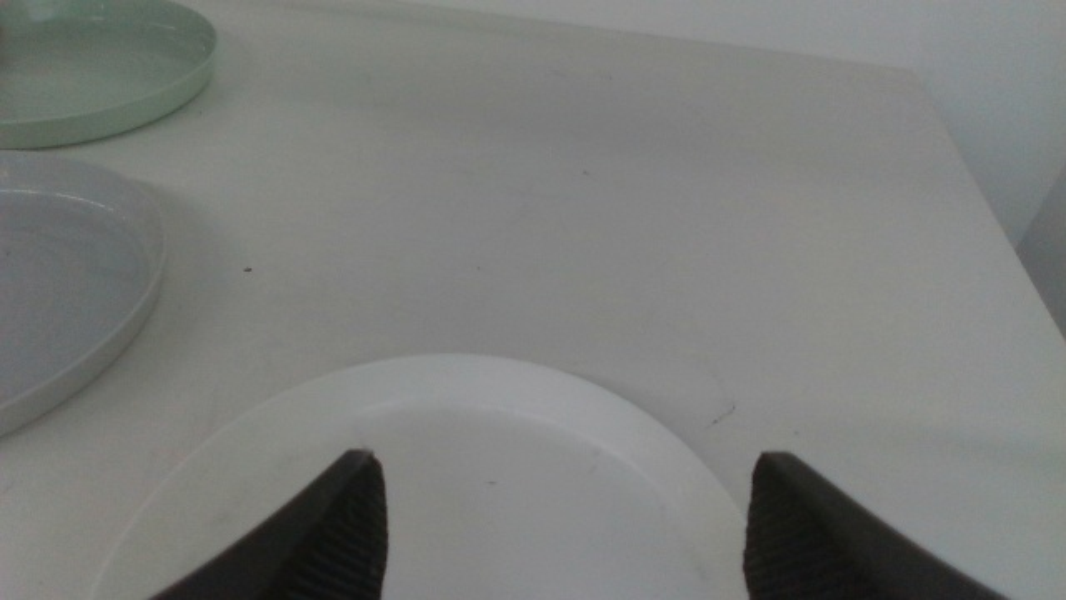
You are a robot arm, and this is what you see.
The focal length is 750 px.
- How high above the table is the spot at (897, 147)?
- about 0.0 inches
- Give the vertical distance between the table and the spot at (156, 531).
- about 0.6 inches
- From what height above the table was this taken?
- about 8.4 inches
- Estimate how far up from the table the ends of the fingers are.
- about 4.5 inches
